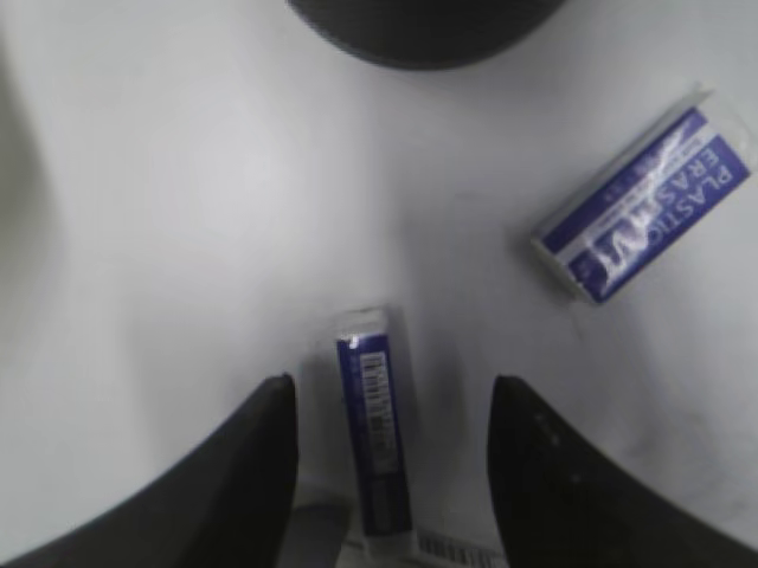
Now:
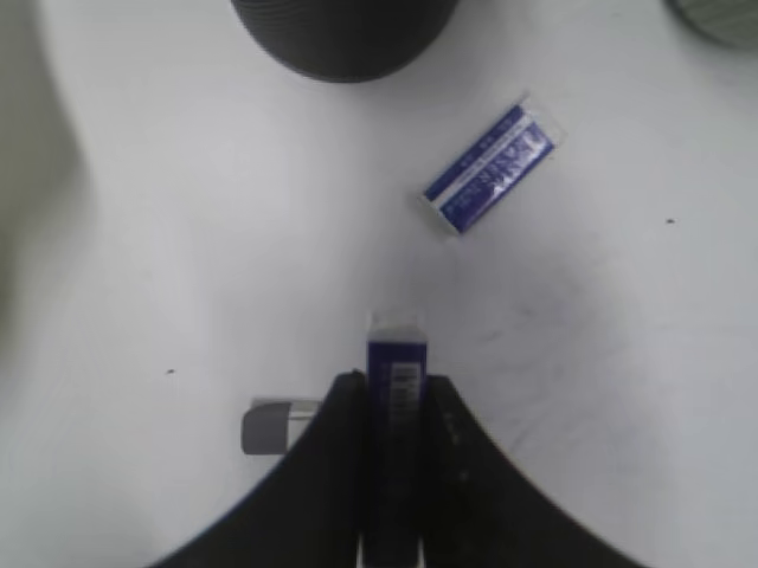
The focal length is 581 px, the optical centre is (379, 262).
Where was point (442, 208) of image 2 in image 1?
[571, 264]
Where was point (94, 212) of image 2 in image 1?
[58, 250]
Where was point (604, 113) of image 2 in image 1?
out of view
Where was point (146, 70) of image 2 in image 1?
[134, 47]
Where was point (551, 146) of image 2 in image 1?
[744, 173]
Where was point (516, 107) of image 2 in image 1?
[692, 110]
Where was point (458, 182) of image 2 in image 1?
[598, 226]
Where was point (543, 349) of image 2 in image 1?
[700, 469]
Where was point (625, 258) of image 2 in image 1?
out of view
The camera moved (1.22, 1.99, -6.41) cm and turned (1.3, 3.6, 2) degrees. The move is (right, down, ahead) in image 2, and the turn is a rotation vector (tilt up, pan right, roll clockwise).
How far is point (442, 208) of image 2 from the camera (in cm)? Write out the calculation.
Same point in image 1: (571, 264)
Lens distortion: small
Without the rotation = (571, 264) rotated by (-1.3, -3.6, -2) degrees = (532, 271)
Shift in x = 532 - 442 = 90 px
Pixels from centre = 532 - 379 = 153 px
Depth = (focal length * move right - pixels from centre * move ahead) / shift = (581 * 1.22 - 153 * (-6.41)) / 90 = (708.82 - (-980.73)) / 90 = 1689.55 / 90 = 18.8 cm
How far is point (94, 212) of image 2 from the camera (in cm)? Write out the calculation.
Same point in image 1: (58, 250)
Lens distortion: small
Without the rotation = (58, 250) rotated by (-1.3, -3.6, -2) degrees = (9, 275)
Shift in x = 9 - 94 = -85 px
Pixels from centre = 9 - 379 = -370 px
Depth = (focal length * move right - pixels from centre * move ahead) / shift = (581 * 1.22 - (-370) * (-6.41)) / (-85) = (708.82 - 2371.7) / (-85) = -1662.88 / (-85) = 19.6 cm
